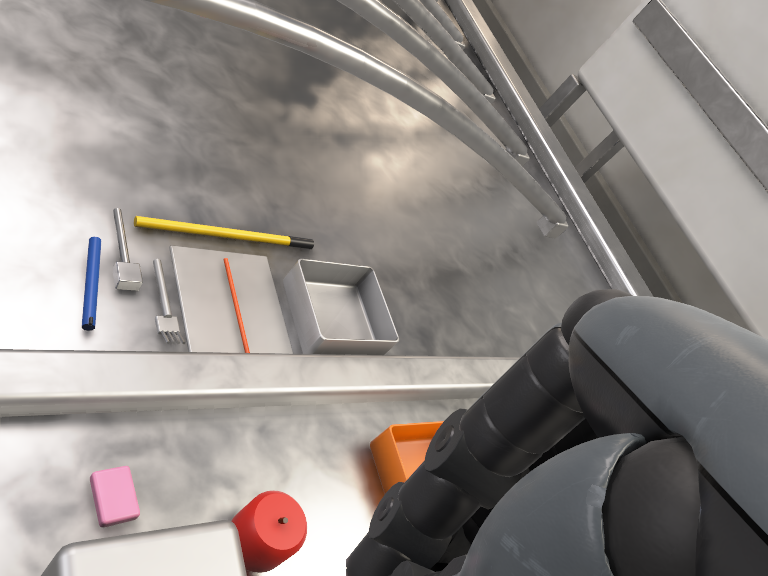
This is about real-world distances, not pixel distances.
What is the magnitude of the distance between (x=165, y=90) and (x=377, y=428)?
0.616 metres

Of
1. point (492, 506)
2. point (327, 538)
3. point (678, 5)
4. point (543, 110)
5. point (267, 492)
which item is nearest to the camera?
point (492, 506)

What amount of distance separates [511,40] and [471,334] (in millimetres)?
2804

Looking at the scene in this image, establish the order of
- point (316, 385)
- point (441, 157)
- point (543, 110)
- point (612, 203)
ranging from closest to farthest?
point (316, 385), point (441, 157), point (543, 110), point (612, 203)

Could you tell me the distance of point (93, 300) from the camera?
726mm

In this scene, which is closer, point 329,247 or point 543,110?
point 329,247

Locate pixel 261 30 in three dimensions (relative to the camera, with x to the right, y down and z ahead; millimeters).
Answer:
(-145, -305, 780)

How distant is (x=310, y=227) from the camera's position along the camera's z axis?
1026 millimetres

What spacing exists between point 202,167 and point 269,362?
34.8 cm

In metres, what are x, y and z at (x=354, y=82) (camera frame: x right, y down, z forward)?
(-0.062, -0.431, 1.383)

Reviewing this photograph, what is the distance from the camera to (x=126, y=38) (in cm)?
104.9

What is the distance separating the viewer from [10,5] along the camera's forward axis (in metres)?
0.947

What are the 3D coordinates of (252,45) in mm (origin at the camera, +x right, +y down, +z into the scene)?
(-249, -459, 1246)

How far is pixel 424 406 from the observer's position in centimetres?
93.4

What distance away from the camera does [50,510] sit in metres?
0.593

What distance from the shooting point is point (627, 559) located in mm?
78

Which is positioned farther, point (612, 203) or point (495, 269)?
point (612, 203)

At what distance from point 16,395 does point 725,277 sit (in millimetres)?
1782

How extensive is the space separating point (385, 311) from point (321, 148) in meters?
0.383

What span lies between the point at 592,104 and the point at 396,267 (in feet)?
7.846

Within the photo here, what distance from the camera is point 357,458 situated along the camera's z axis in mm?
816

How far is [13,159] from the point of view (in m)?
0.794

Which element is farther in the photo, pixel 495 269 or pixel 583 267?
pixel 583 267
